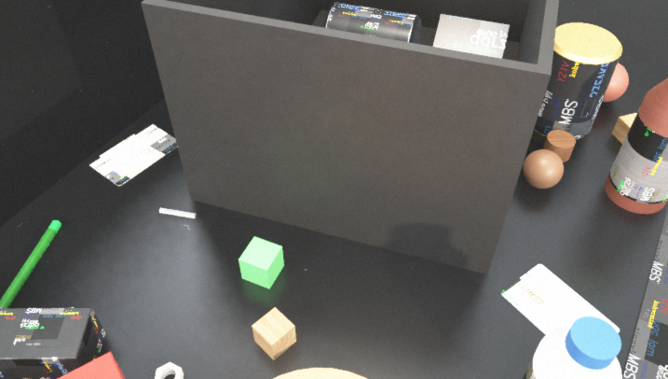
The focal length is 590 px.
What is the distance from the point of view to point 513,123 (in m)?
0.42

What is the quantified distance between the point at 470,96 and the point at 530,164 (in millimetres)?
214

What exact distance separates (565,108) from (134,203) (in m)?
0.46

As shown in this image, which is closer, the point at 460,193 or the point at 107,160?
the point at 460,193

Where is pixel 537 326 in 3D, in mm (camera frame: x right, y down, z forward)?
(172, 115, 505)

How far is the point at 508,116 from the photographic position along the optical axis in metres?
0.41

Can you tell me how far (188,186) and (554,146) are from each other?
38.3cm

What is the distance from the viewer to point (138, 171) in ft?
2.07

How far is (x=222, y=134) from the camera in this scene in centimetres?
52.0

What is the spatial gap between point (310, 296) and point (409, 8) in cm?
46.3

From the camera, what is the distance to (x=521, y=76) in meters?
0.39

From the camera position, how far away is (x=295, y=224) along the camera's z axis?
0.58 metres

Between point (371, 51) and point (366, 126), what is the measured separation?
0.07 meters

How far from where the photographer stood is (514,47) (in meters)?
0.79

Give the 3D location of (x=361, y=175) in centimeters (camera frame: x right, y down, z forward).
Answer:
(2.4, -1.2, 50.1)

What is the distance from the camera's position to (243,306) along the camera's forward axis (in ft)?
1.70

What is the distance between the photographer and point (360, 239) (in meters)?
0.56

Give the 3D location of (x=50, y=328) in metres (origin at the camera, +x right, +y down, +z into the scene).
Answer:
(-0.218, 0.107, 0.459)

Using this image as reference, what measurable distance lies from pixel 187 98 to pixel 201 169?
3.35 inches
